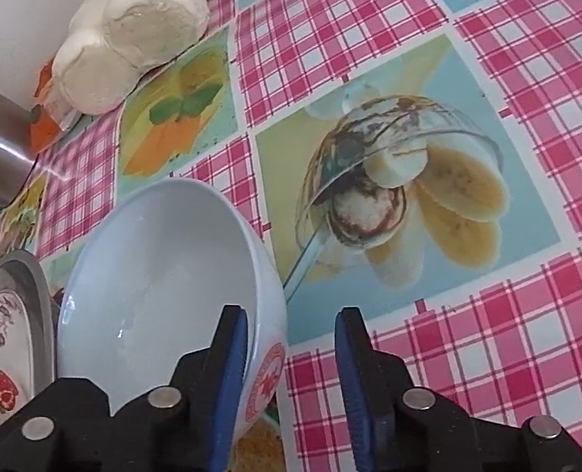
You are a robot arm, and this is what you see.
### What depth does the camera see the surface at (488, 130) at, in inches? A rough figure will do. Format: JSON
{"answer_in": 6}

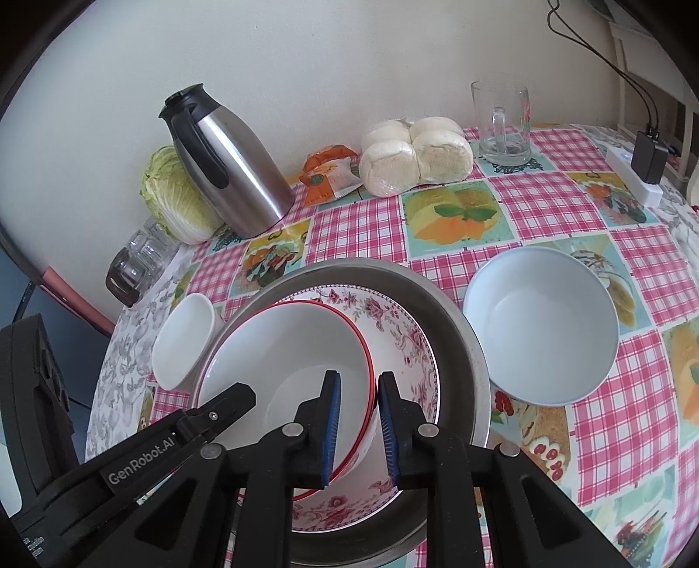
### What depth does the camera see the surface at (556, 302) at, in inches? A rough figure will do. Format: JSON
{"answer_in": 6}

